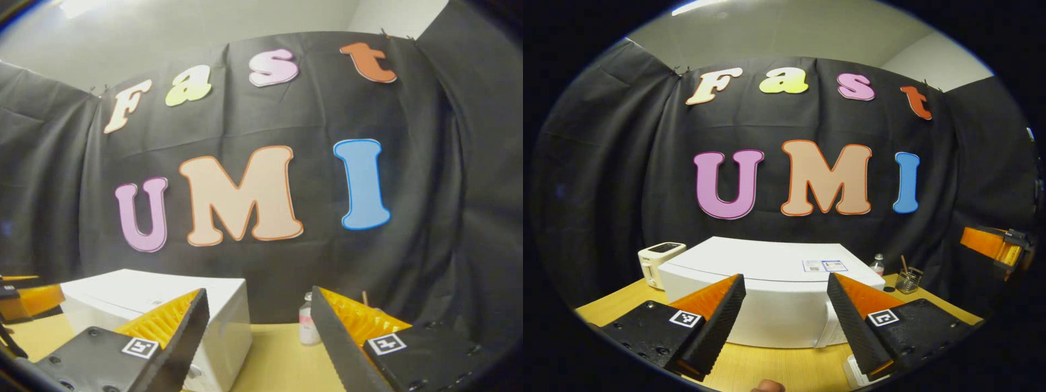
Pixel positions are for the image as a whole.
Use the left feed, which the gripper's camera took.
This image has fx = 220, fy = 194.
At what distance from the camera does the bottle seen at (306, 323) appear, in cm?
44.4

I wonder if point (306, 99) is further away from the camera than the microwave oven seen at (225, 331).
yep

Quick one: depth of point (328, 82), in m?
0.647

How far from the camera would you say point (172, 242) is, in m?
0.662

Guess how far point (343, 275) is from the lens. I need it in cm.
58.3

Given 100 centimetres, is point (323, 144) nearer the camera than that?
yep

